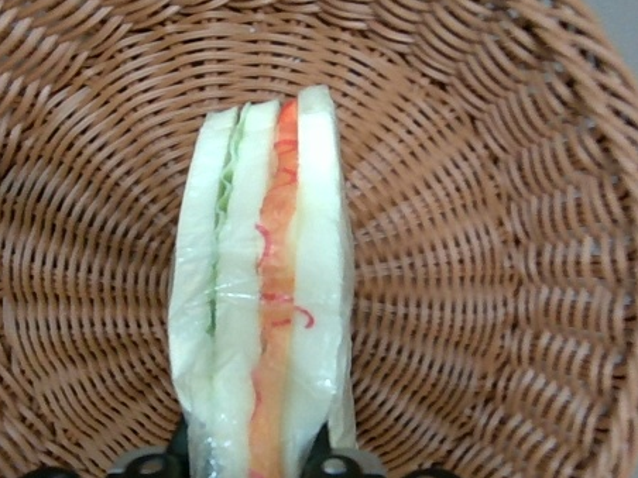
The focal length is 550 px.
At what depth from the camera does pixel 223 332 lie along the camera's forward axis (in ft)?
0.432

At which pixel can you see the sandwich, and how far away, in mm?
[261,312], 134 mm

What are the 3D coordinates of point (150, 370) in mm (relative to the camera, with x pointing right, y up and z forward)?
(-72, -56, 230)

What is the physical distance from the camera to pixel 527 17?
0.553 feet

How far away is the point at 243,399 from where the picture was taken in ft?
0.413

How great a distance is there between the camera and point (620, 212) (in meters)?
0.181

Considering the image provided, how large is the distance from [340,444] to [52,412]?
0.526ft

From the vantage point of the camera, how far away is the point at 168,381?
0.230 m

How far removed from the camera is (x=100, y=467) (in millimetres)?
235

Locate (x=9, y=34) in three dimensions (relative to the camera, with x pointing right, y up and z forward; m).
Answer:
(-0.106, 0.070, 0.185)

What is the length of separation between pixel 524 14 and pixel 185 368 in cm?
14.3

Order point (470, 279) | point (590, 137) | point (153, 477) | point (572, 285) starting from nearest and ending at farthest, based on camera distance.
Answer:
point (153, 477)
point (590, 137)
point (572, 285)
point (470, 279)

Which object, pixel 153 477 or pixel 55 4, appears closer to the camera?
pixel 153 477

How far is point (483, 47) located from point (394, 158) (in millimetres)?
50

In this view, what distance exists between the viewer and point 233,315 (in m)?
0.133

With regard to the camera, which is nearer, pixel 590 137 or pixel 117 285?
pixel 590 137

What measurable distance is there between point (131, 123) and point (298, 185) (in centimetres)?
9.9

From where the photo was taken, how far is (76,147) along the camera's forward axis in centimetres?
21.4
